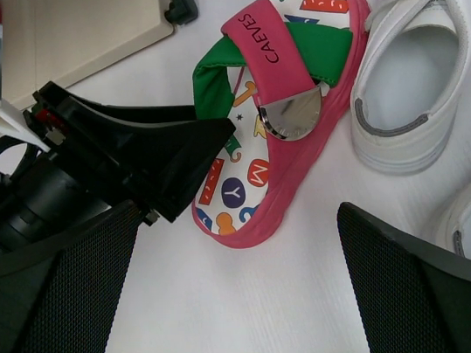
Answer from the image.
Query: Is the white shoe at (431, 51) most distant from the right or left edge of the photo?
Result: Left
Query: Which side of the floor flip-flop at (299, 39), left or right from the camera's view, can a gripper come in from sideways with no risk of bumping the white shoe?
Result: Left
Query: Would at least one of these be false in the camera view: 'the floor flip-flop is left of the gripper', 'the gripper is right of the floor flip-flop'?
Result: Yes
